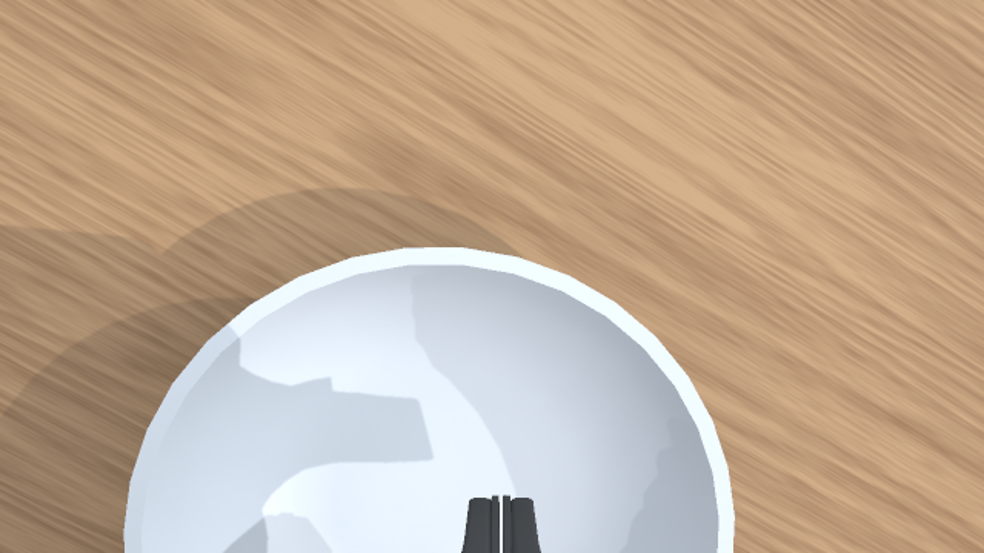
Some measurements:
[request] What left-right shift would put the TCP in line with the bowl at (429, 420)? (Unit: cm)
[reply] 1.5 centimeters left
[request] Lateral offset, tool tip to the surface at (211, 139)? (Unit: cm)
[reply] 5.8 centimeters left
[request] What move do the gripper fingers need, in their own frame, to reach the surface at (852, 343)? (Unit: cm)
[reply] 7.7 centimeters right; 1.4 centimeters up; 3.9 centimeters forward
